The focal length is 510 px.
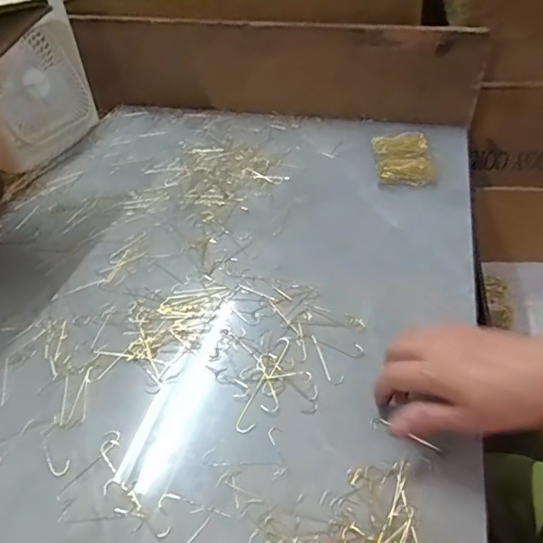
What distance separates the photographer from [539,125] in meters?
0.885

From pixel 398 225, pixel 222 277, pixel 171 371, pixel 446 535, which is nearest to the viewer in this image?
pixel 446 535

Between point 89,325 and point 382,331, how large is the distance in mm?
291

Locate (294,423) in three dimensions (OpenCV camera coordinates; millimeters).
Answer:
(19, 124, 415)

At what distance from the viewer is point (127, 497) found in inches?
14.80

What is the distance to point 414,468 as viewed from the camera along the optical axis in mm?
384

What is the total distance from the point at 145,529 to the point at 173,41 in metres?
0.785

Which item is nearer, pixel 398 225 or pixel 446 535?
pixel 446 535

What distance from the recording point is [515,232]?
85.7 centimetres

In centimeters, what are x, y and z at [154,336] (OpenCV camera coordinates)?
(-11.4, 6.3, 49.6)

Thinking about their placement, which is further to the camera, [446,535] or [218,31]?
[218,31]

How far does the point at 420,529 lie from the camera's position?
347 mm

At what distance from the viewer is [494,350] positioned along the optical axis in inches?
14.32

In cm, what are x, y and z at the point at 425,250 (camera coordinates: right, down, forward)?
(17.8, -2.5, 58.8)

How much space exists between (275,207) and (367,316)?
0.774 ft

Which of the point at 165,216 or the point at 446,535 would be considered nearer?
the point at 446,535

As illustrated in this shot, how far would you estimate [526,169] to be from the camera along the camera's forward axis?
2.883 feet

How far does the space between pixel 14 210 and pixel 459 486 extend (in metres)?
0.628

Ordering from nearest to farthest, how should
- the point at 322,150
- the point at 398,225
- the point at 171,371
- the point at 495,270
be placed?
the point at 171,371 → the point at 398,225 → the point at 322,150 → the point at 495,270

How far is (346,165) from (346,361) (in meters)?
0.363

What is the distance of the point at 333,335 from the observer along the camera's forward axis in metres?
0.488

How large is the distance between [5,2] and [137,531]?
54.4 cm

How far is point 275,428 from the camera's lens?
413 millimetres
